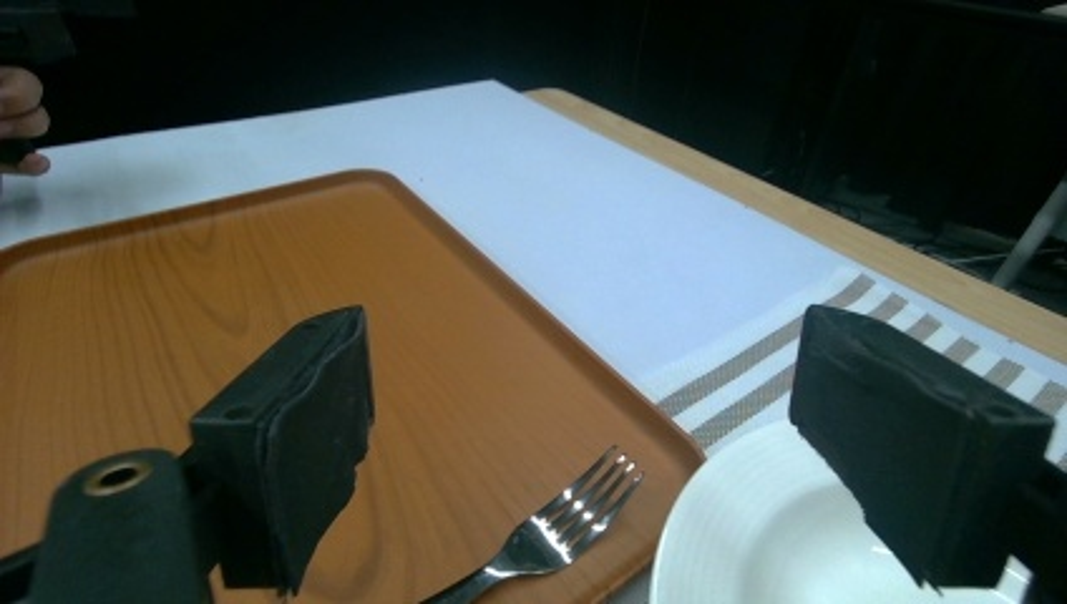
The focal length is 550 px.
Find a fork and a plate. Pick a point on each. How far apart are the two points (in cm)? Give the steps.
Fork: pixel (557, 534), depth ≈ 21.9 cm
Plate: pixel (768, 539), depth ≈ 19.8 cm
Difference in the image plane ≈ 7.6 cm
Depth difference = 21.9 - 19.8 = 2.1 cm
Straight-line distance = sqrt(difference in the image plane^2 + depth difference^2) = sqrt(7.6^2 + 2.1^2) = 7.9 cm
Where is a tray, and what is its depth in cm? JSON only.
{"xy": [149, 300], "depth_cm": 32.3}
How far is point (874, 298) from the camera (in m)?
0.363
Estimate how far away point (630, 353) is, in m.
0.311
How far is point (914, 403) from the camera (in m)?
0.069
